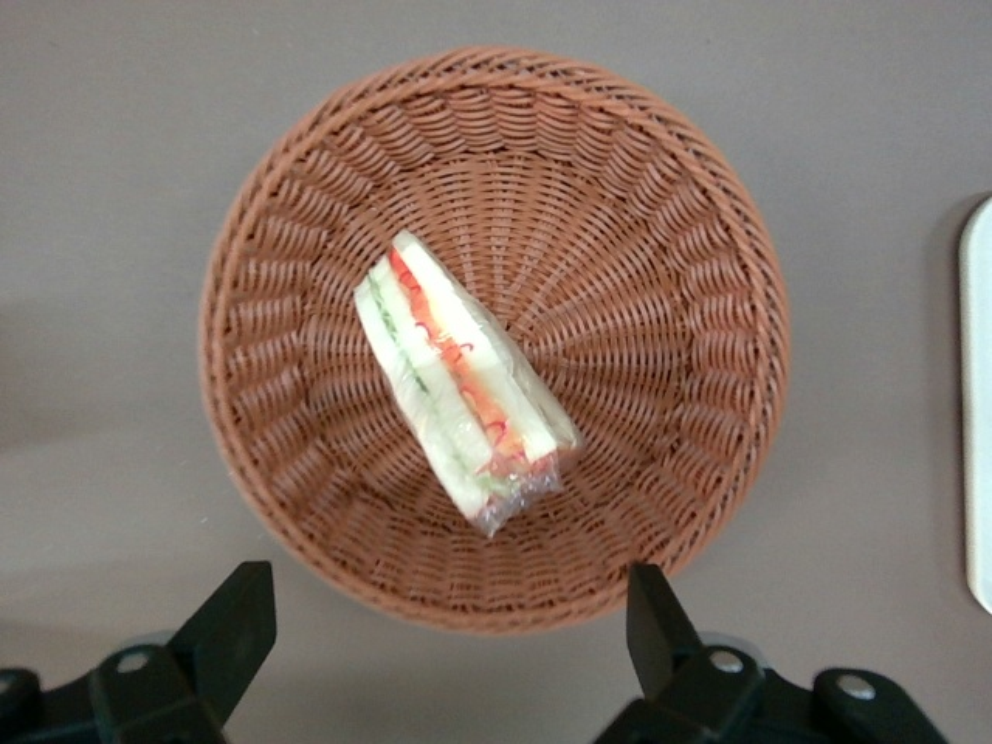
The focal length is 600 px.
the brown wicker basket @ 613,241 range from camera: 333 mm
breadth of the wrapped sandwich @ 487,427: 59 mm
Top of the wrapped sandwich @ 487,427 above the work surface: 104 mm
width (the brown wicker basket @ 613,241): 289 mm
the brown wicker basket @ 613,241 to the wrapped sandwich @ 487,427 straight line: 140 mm
